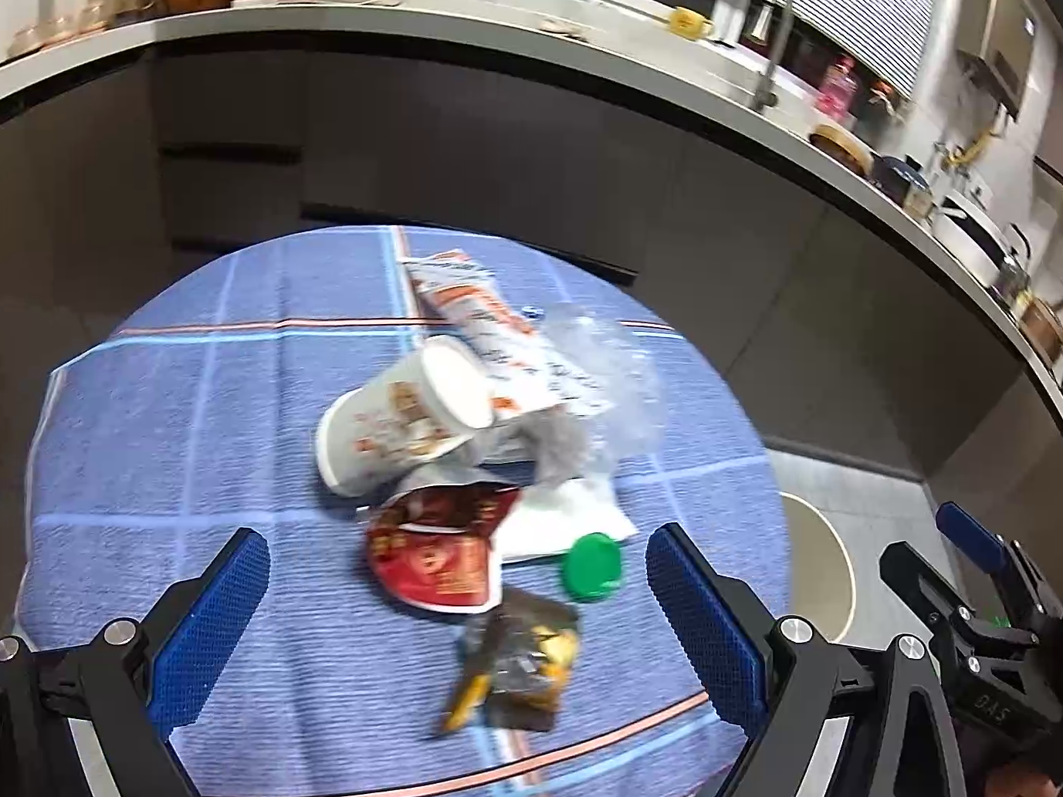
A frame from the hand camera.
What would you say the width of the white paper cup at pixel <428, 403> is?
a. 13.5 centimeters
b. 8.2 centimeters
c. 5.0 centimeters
c
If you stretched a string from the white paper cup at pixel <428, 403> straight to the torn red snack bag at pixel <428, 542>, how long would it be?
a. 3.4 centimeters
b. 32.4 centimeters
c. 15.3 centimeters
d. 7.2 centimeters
d
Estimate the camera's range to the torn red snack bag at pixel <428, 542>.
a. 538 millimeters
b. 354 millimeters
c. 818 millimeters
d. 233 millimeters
d
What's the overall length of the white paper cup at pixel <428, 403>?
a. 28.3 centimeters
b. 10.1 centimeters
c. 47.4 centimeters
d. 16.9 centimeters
b
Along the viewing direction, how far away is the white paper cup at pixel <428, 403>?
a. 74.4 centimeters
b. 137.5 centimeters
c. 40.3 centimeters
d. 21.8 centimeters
d
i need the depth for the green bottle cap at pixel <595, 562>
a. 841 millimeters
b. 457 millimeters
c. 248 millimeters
c
